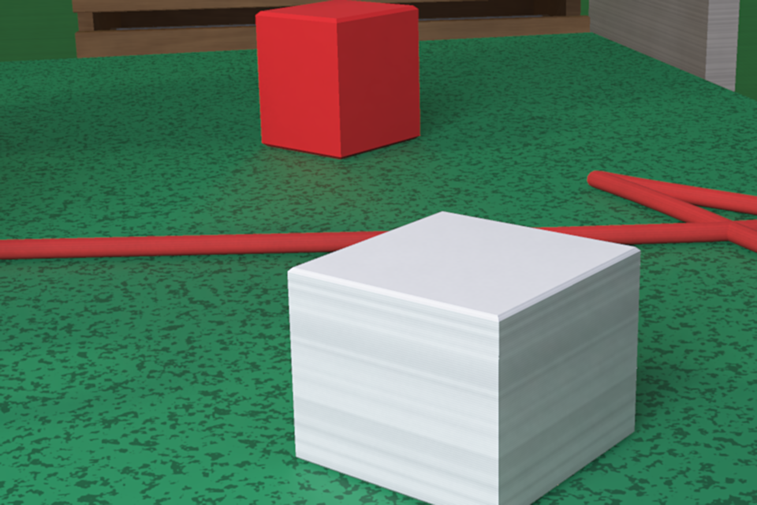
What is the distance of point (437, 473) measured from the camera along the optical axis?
0.215 meters

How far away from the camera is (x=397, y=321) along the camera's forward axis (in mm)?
213

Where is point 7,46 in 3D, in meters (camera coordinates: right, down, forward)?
(-0.931, -0.516, 3.429)

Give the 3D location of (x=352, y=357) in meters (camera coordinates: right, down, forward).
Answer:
(-0.004, 0.017, 0.221)

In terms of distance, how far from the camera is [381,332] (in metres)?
0.215

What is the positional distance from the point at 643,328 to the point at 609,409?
0.063 m

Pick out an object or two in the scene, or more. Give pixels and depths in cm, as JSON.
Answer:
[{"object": "block", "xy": [464, 358], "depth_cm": 20.6}]

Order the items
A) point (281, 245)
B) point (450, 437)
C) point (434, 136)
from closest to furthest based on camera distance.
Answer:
point (450, 437) < point (281, 245) < point (434, 136)

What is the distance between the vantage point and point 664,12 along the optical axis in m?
1.844

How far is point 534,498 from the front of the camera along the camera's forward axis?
21.7cm

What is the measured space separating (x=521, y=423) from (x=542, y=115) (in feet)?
1.026

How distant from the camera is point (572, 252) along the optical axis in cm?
23.0

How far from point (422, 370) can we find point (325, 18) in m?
0.247

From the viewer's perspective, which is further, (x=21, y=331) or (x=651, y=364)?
(x=21, y=331)

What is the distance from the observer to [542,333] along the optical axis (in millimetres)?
211

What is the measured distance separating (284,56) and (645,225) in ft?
0.510

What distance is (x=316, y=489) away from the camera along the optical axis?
0.225m

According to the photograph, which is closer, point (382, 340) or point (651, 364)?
point (382, 340)
